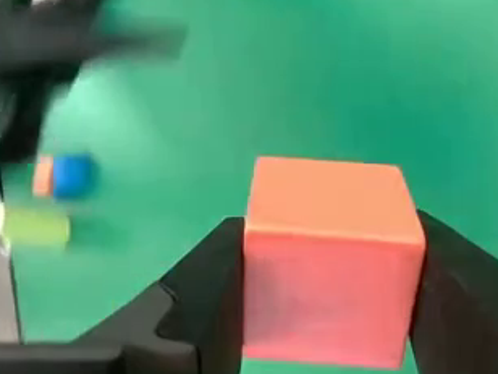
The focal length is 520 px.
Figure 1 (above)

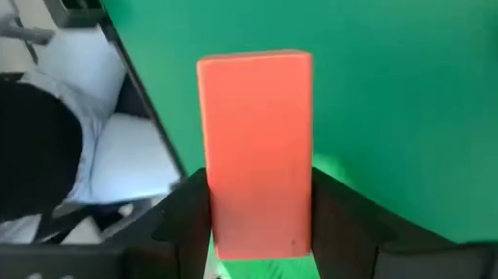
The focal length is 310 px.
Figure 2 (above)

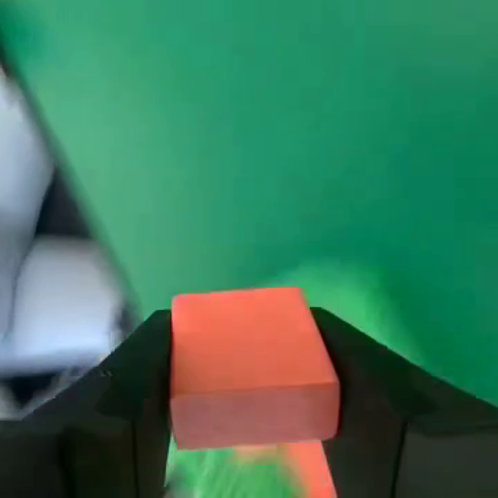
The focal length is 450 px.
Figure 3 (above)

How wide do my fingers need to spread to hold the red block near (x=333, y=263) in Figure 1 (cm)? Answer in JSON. {"estimate_cm": 2.9}
